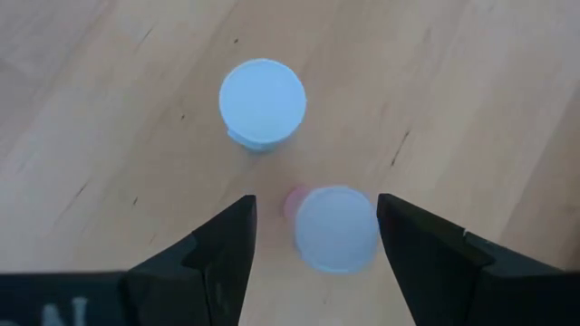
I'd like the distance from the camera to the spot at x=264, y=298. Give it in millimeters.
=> Looks like 143 mm.
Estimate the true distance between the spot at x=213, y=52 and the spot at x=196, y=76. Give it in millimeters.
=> Approximately 15 mm.
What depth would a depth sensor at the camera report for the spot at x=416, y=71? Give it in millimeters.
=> About 160 mm.
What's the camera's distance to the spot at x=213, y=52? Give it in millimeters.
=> 148 mm from the camera.
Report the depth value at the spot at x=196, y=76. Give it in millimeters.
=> Depth: 146 mm.
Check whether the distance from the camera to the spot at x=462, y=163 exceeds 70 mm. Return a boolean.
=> true
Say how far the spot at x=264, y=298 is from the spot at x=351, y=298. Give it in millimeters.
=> Approximately 44 mm.
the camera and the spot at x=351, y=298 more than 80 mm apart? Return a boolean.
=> true
